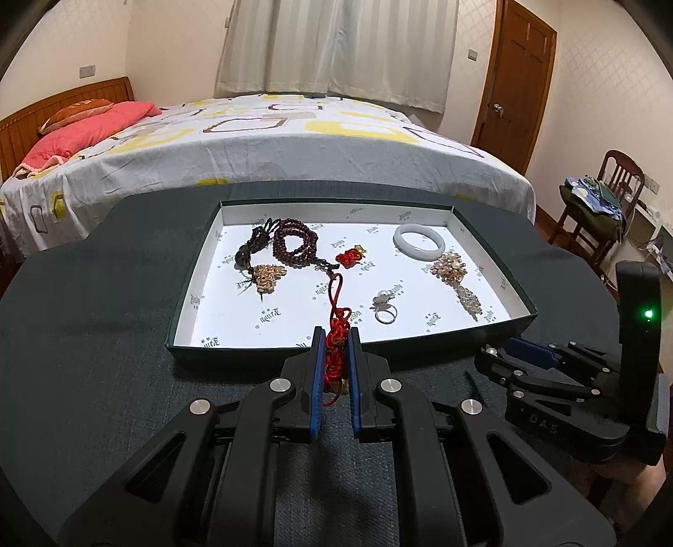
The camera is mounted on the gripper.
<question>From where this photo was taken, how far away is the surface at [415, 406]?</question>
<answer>Maybe 6.5 cm.</answer>
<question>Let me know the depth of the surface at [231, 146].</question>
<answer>The camera is 45.0 cm from the surface at [231, 146].</answer>
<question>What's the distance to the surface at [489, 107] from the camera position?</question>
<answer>Somewhere near 154.6 cm.</answer>
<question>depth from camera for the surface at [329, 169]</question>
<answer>That's 48.9 cm.</answer>
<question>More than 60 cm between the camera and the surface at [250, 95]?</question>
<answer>yes</answer>
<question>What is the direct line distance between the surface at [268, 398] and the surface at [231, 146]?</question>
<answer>It's about 51.6 cm.</answer>
